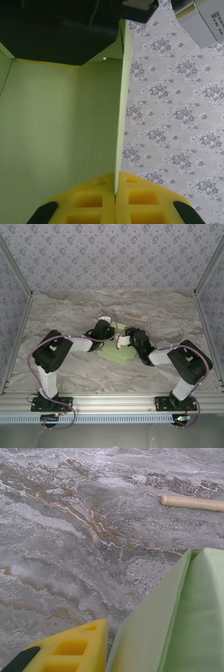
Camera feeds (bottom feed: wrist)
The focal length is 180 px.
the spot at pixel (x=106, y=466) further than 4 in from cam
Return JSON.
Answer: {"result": true}
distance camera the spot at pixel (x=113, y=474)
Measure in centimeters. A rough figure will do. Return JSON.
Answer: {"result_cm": 20}
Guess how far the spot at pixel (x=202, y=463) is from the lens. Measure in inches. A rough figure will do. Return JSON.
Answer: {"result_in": 10}
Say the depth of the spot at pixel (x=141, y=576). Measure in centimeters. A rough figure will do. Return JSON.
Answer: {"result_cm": 15}
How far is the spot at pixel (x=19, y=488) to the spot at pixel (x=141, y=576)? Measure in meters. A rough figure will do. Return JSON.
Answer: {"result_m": 0.14}
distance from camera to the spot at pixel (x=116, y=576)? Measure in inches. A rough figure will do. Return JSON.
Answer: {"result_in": 6}
